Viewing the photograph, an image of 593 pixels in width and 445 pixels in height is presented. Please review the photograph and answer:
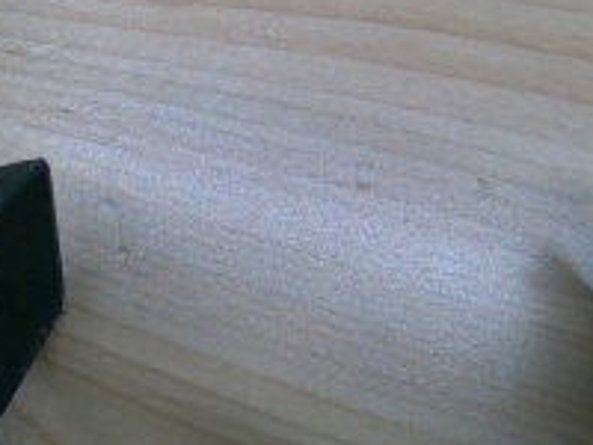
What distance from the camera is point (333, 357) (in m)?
0.098

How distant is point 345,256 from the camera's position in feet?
0.341

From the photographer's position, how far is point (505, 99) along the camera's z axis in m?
0.116

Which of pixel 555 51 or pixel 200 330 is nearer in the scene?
pixel 200 330

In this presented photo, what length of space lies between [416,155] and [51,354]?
0.067 meters

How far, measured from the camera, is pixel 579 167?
11.1cm

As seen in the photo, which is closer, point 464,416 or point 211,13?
point 464,416

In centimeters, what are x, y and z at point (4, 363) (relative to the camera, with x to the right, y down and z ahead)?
(-3.4, 1.6, 7.4)

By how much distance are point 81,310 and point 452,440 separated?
0.058 meters

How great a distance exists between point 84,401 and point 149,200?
33mm

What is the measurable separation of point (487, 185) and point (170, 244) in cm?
5.4

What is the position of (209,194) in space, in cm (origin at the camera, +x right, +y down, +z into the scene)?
(-1.5, -0.5, 10.7)

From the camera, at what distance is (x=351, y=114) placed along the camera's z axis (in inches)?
4.48

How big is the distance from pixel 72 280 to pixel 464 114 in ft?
0.237

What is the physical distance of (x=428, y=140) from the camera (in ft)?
0.368

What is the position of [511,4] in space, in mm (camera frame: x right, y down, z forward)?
(42, -43, 124)

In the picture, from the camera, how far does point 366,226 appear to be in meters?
0.106

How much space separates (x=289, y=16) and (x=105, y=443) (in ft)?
0.265

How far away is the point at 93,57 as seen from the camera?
0.117m

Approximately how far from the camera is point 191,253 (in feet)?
0.339

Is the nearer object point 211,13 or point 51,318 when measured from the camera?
point 51,318
